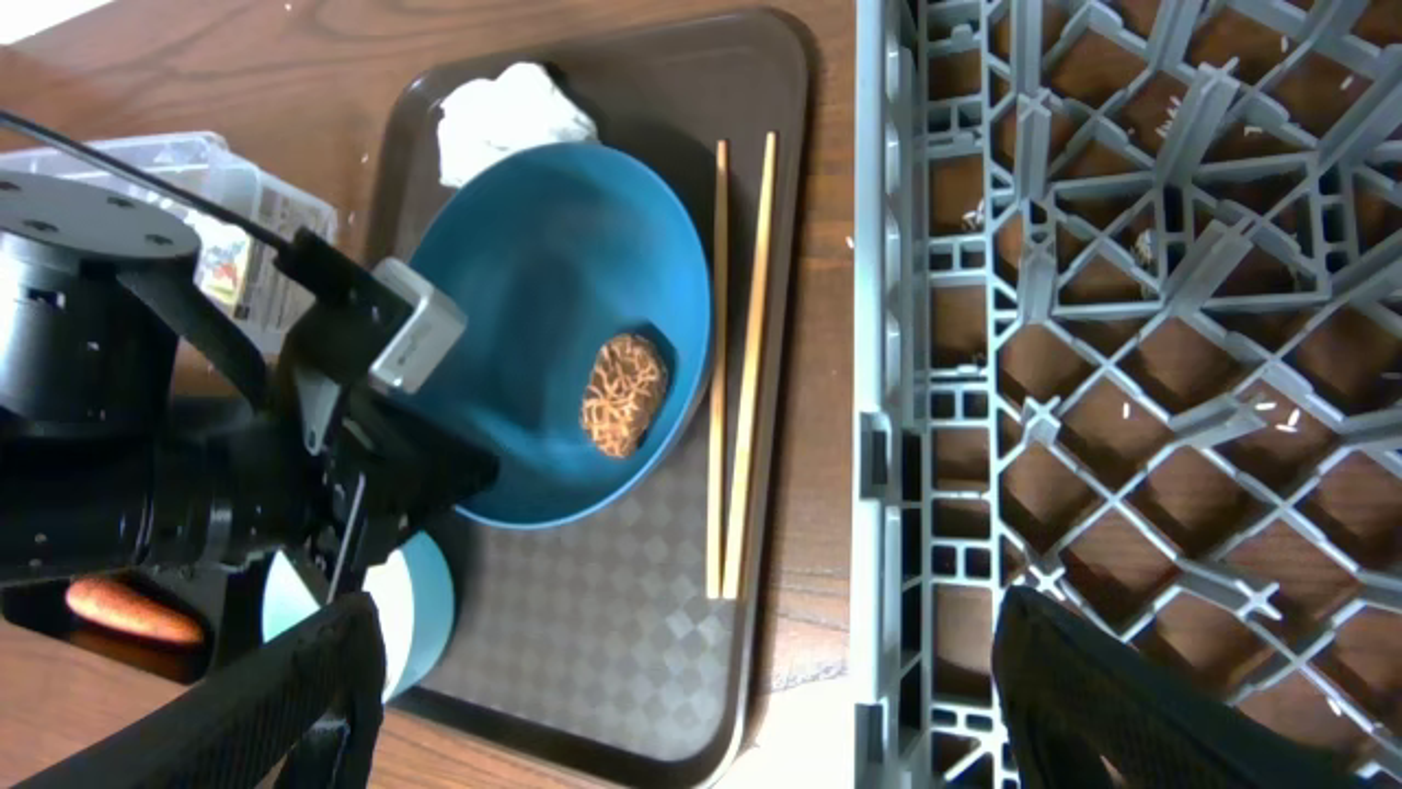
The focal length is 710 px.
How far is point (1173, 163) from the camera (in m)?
0.270
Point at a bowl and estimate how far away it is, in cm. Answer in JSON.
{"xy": [561, 253], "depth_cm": 41.9}
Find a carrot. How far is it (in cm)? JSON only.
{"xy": [110, 603], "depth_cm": 52.5}
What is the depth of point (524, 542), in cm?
40.8
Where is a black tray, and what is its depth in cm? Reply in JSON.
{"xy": [592, 676], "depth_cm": 37.8}
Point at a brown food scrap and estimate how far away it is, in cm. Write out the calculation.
Location: (625, 391)
Edges: (605, 452), (643, 337)
Span in the image = √((643 - 605)² + (452 - 337)²) = 121 px
Actual span ≈ 6.2 cm
Depth = focal length × actual span / span in the image = 710 × 6.2 / 121 = 36.4 cm
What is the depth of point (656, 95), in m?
0.416
